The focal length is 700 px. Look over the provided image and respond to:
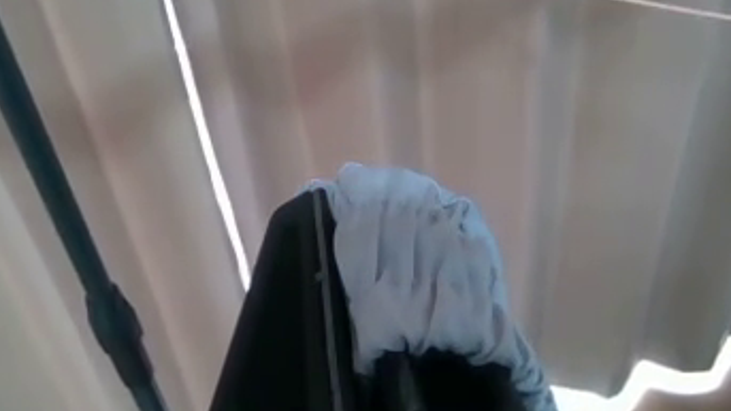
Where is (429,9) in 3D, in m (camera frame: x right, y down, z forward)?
(0.064, -0.205, 0.742)

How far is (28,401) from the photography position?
0.881 meters

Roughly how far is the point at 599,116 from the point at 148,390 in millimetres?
654

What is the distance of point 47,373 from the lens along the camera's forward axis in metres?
0.863

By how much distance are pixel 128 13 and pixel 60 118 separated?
140 millimetres

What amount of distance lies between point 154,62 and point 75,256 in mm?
311

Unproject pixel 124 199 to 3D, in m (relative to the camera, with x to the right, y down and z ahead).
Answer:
(-0.277, -0.009, 0.768)

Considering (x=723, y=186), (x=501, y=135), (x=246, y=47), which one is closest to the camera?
(x=246, y=47)

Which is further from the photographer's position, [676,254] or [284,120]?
[676,254]

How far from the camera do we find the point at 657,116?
0.921 metres

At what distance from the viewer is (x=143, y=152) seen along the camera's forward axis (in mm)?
727

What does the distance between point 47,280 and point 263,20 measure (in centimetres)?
38.3

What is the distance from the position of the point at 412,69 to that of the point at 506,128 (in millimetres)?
149

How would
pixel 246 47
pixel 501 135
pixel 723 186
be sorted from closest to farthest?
pixel 246 47 → pixel 501 135 → pixel 723 186

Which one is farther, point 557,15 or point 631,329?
point 631,329

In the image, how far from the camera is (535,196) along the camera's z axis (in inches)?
36.13

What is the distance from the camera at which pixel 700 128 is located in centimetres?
95.9

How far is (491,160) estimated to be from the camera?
2.857 feet

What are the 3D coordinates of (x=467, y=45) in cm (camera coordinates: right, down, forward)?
(10.8, -17.4, 77.8)

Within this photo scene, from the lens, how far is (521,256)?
0.970 meters

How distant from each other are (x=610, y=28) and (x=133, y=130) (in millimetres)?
548

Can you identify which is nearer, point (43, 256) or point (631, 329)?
point (43, 256)

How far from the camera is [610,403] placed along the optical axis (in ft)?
4.140
